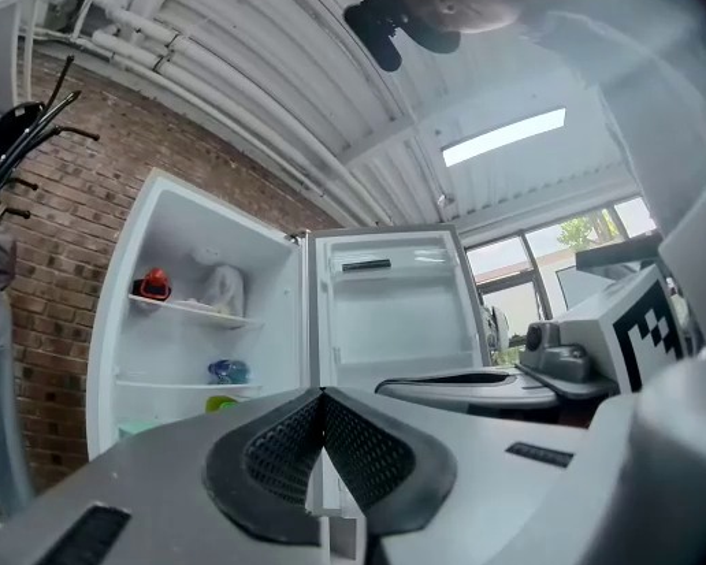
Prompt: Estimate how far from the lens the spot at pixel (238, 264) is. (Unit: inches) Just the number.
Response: 26.2

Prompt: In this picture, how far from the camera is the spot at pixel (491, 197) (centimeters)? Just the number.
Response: 263.5

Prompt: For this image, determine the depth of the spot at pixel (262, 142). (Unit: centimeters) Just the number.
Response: 121.7

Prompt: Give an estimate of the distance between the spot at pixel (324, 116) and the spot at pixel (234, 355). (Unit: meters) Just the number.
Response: 1.813

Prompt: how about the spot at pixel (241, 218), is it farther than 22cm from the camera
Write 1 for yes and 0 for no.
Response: 1

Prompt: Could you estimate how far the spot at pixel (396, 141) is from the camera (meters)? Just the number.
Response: 1.547

